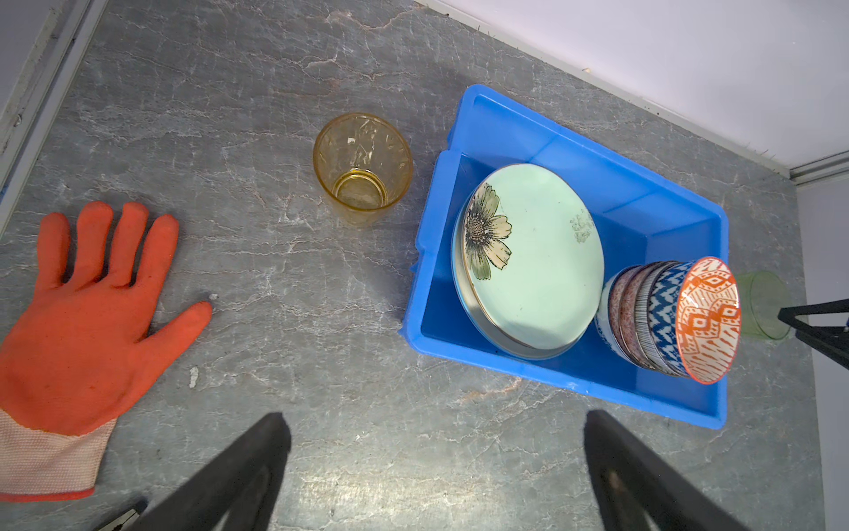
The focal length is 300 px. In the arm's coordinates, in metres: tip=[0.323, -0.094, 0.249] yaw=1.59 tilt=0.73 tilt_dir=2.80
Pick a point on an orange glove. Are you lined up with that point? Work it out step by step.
Orange glove: pixel (81, 362)
Spot straight below the gripper: (359, 360)
Gap right in the picture ≈ -0.220 m
Gap up in the picture ≈ 0.008 m
Picture right, in the arm's axes = (cos(yaw), sin(yaw)) = (cos(1.59), sin(1.59)) = (-0.019, 1.000)
Picture up, in the arm's axes = (-sin(yaw), cos(yaw)) = (-1.000, -0.019)
Move = gap right × picture right + gap up × picture up = -0.220 × (-0.019, 1.000) + 0.008 × (-1.000, -0.019) = (-0.004, -0.220) m
Target = tip + move = (0.323, -0.094) + (-0.004, -0.220) = (0.319, -0.314) m
Distance to move = √((-0.004)² + (-0.220)²) = 0.220 m
Lined up (within 0.02 m)? 0.220 ≥ 0.02, so no
